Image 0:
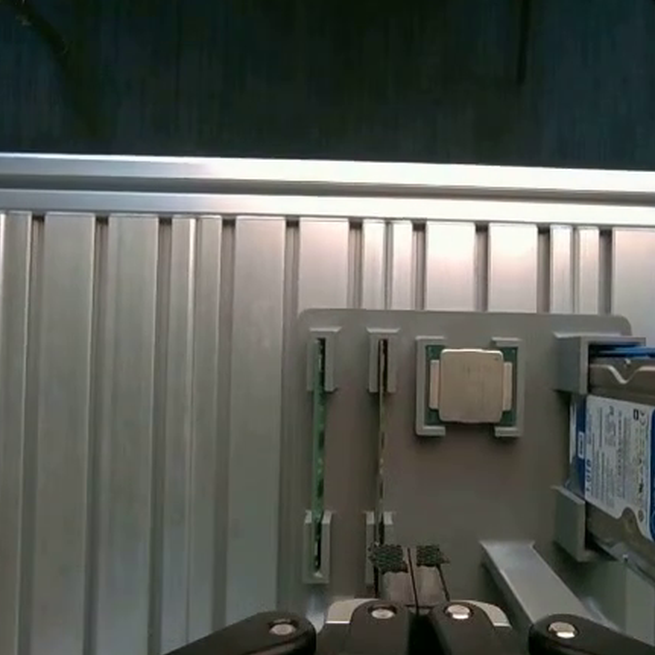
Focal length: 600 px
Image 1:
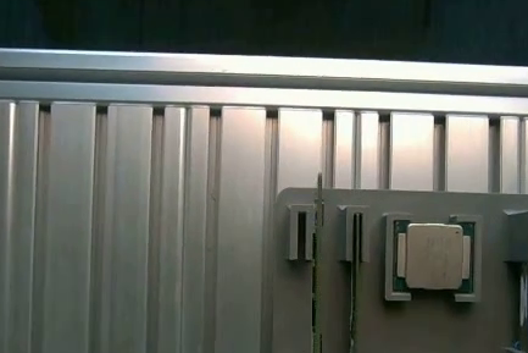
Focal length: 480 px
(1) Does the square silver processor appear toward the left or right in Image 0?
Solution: right
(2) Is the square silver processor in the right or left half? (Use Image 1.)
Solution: right
